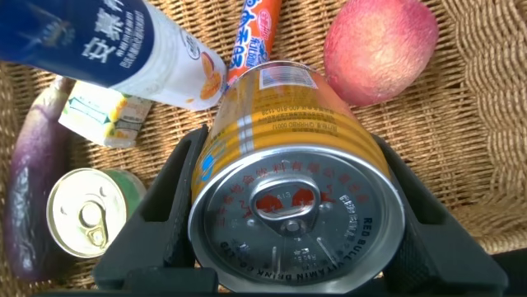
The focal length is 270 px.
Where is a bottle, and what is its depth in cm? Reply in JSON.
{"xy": [109, 42], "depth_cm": 10.4}
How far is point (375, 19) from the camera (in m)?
0.160
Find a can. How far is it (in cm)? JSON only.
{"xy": [95, 196], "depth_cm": 20.6}
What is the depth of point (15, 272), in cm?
20.7
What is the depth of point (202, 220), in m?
0.084
